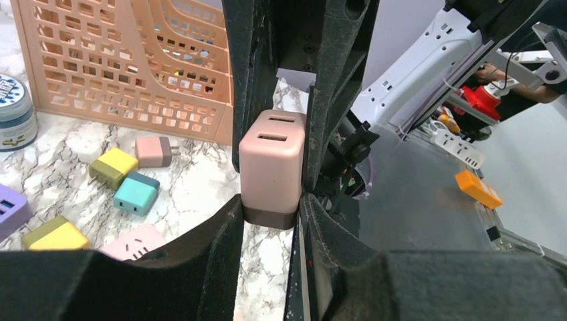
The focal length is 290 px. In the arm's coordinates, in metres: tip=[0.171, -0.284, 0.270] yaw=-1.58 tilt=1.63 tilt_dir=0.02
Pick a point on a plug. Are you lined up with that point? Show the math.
Plug: at (136, 193)
Spot straight below the gripper: (271, 200)
Gap right in the picture ≈ -0.097 m
Gap up in the picture ≈ 0.137 m
Picture right, in the arm's axes = (cos(yaw), sin(yaw)) = (cos(-1.58), sin(-1.58)) = (-0.009, -1.000)
Picture up, in the arm's axes = (-sin(yaw), cos(yaw)) = (1.000, -0.009)
Move = gap right × picture right + gap up × picture up = -0.097 × (-0.009, -1.000) + 0.137 × (1.000, -0.009) = (0.138, 0.096) m
New position = tip + move = (0.171, -0.284) + (0.138, 0.096) = (0.309, -0.188) m
Distance to move = √(0.138² + 0.096²) = 0.168 m
Lined up (within 0.02 m)? 0.168 ≥ 0.02, so no
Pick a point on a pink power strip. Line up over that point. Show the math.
Pink power strip: at (142, 240)
Spot straight below the gripper: (271, 200)
Gap right in the picture ≈ -0.071 m
Gap up in the picture ≈ 0.077 m, ignoring height (the point only appears below the landing spot because of the viewpoint)
Picture right, in the arm's axes = (cos(yaw), sin(yaw)) = (cos(-1.58), sin(-1.58)) = (-0.009, -1.000)
Picture up, in the arm's axes = (-sin(yaw), cos(yaw)) = (1.000, -0.009)
Move = gap right × picture right + gap up × picture up = -0.071 × (-0.009, -1.000) + 0.077 × (1.000, -0.009) = (0.078, 0.070) m
New position = tip + move = (0.171, -0.284) + (0.078, 0.070) = (0.249, -0.214) m
Distance to move = √(0.078² + 0.070²) = 0.105 m
Lined up before moving (within 0.02 m)? 0.105 ≥ 0.02, so no
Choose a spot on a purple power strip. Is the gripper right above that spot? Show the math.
Purple power strip: at (17, 214)
Spot straight below the gripper: (271, 200)
Gap right in the picture ≈ -0.196 m
Gap up in the picture ≈ 0.081 m, ignoring height (the point only appears below the landing spot because of the viewpoint)
Picture right, in the arm's axes = (cos(yaw), sin(yaw)) = (cos(-1.58), sin(-1.58)) = (-0.009, -1.000)
Picture up, in the arm's axes = (-sin(yaw), cos(yaw)) = (1.000, -0.009)
Move = gap right × picture right + gap up × picture up = -0.196 × (-0.009, -1.000) + 0.081 × (1.000, -0.009) = (0.083, 0.195) m
New position = tip + move = (0.171, -0.284) + (0.083, 0.195) = (0.254, -0.089) m
Distance to move = √(0.083² + 0.195²) = 0.212 m
Lined up (within 0.02 m)? 0.212 ≥ 0.02, so no
